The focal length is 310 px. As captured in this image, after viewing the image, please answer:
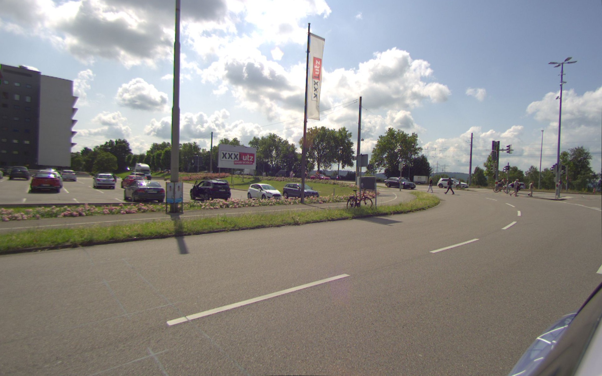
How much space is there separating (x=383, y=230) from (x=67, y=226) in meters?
9.89

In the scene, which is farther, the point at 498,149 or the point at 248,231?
the point at 498,149

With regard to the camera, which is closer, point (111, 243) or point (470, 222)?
point (111, 243)

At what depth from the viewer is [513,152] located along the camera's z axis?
42.4 m

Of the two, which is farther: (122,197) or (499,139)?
(499,139)

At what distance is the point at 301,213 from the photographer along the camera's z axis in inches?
515

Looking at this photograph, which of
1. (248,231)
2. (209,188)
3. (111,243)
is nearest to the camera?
(111,243)

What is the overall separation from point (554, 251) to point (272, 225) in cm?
785

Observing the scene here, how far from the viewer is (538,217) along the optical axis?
14.6 m

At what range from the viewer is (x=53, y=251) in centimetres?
688

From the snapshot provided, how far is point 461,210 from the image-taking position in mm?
17645

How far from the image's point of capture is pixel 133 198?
19701 mm

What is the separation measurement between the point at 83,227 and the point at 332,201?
580 inches

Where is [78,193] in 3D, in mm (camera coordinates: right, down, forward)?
(-17718, 704, 25205)

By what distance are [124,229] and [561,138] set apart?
140ft

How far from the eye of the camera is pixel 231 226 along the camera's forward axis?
10184mm

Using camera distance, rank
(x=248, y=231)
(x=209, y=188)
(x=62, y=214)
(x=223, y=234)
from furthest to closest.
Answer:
(x=209, y=188), (x=62, y=214), (x=248, y=231), (x=223, y=234)

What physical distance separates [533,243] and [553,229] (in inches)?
143

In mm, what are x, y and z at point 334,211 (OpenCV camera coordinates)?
(1712, 1195, 14091)

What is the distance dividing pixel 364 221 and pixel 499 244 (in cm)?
524

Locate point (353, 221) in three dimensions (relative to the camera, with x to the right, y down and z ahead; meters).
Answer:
(2.31, 1.46, 12.82)

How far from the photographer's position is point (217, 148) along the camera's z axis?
56836mm

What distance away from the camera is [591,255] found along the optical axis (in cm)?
678
